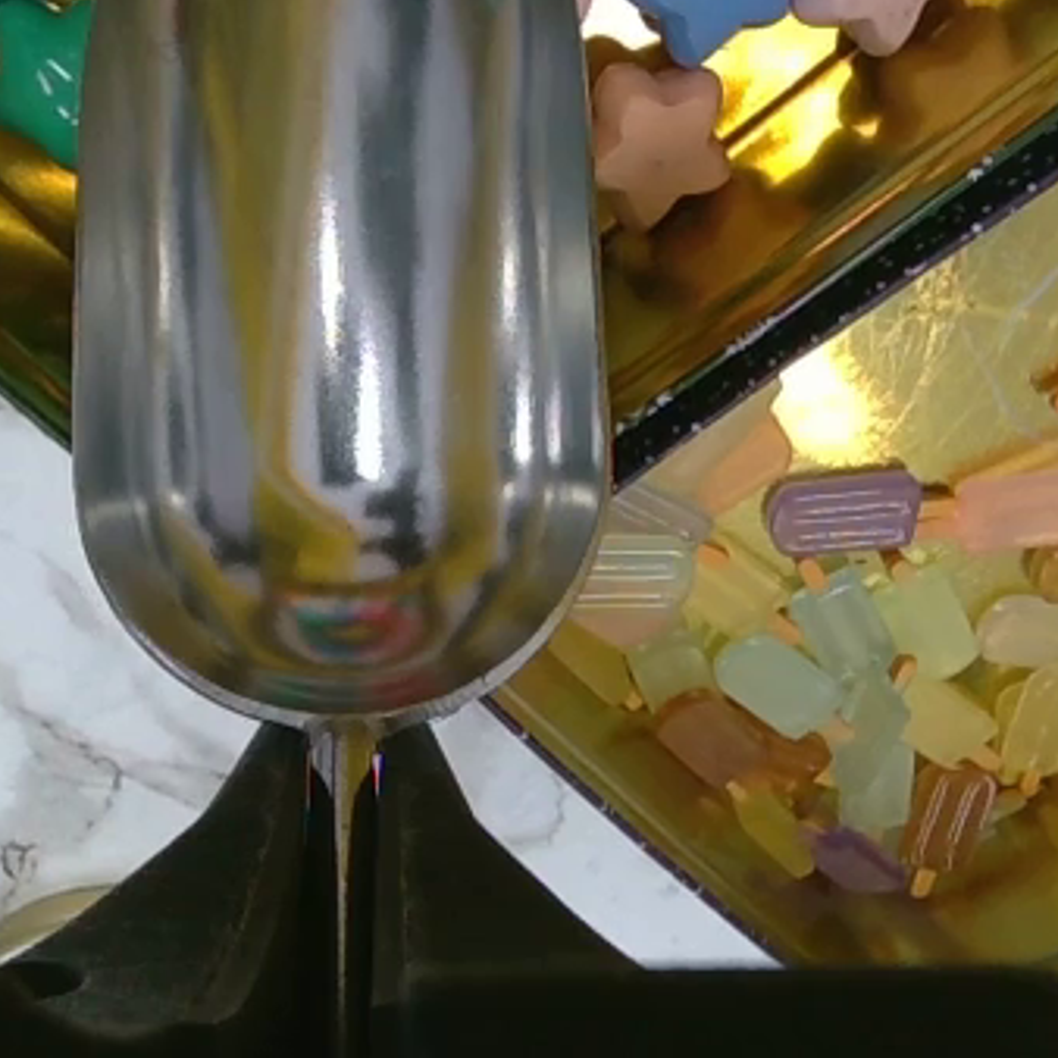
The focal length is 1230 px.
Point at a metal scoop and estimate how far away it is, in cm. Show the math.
Location: (339, 389)
Endpoints: (77, 331), (597, 314)
Apparent span = √((597 - 77)² + (331 - 314)²) = 520 px
Physical span ≈ 5.5 cm
Depth = focal length · physical span / apparent span = 1230 · 5.5 / 520 = 13.0 cm
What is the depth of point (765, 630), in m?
0.238
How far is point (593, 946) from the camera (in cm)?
8.0
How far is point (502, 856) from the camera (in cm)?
9.7
